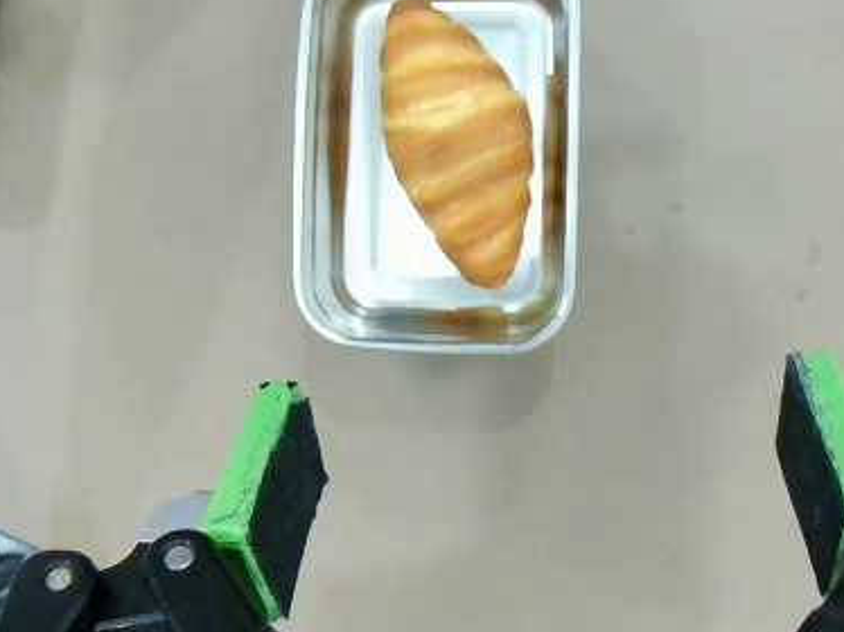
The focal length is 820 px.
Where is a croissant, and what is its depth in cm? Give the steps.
Position in the image: (454, 113)
Endpoints: (456, 23), (456, 267)
Apparent size = 267 - 23 = 244 px
Physical size: about 11.8 cm
Depth = focal length * physical size / apparent size = 820 * 11.8 / 244 = 39.7 cm
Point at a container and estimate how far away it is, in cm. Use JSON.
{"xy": [375, 283], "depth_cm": 41.6}
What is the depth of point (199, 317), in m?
0.418
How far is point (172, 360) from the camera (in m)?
0.418
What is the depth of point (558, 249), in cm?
40.3
